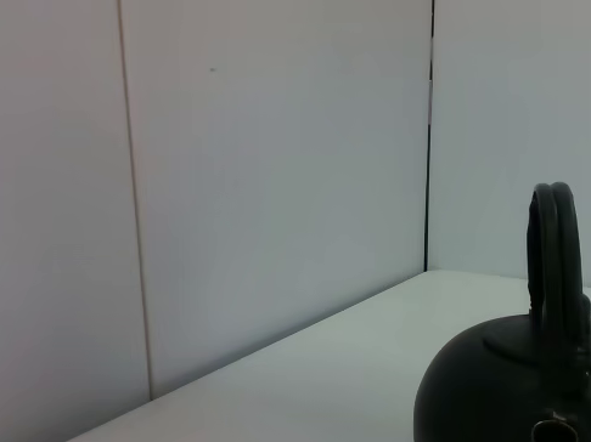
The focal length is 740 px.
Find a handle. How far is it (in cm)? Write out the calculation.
Location: (559, 304)
Opposite edges: (552, 185), (563, 361)
Span in pixels = √((563 − 552)² + (361 − 185)²) = 176 px
Actual span ≈ 7.4 cm
Distance from the camera = focal length × actual span / span in pixels = 740 × 7.4 / 176 = 31.1 cm
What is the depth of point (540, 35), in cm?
71.9
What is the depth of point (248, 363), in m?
0.56
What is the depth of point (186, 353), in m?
0.53
